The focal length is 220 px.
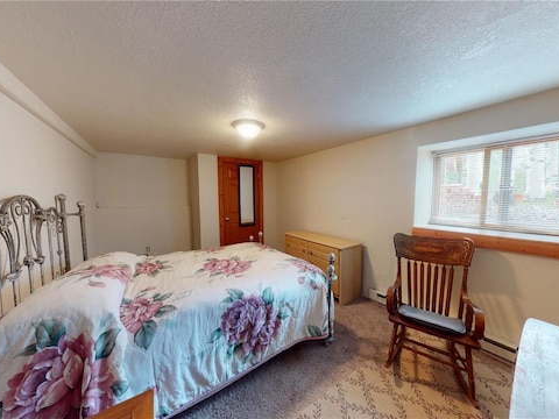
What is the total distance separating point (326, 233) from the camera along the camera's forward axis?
347 centimetres

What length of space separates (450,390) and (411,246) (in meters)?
1.03

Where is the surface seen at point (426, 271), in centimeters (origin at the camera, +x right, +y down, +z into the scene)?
(137, 58, 202)

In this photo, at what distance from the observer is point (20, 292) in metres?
1.47

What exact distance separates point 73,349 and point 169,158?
3.52 meters

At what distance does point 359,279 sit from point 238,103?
2.51 m

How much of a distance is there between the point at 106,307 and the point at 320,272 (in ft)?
5.06

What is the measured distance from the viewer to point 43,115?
1.75 m

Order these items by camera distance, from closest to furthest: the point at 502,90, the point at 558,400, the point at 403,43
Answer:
the point at 558,400 → the point at 403,43 → the point at 502,90

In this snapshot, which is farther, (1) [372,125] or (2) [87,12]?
(1) [372,125]

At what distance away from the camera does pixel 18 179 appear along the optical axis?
4.96ft

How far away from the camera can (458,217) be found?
2282 mm

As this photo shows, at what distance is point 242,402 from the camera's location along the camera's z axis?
4.82 ft

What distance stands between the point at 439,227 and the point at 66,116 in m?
3.74

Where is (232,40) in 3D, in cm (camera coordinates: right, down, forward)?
(-22, -80, 106)

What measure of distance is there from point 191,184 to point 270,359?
10.6 feet

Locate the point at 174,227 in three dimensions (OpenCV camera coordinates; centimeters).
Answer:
(-191, 33, 414)

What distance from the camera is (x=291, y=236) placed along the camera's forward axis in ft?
11.8

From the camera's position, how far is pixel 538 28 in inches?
38.3

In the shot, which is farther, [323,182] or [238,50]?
[323,182]

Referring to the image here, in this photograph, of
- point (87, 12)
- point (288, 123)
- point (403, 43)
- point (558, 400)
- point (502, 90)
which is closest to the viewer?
point (558, 400)

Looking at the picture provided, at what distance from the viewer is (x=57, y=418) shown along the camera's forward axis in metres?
1.01

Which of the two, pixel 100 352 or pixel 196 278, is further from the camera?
pixel 196 278
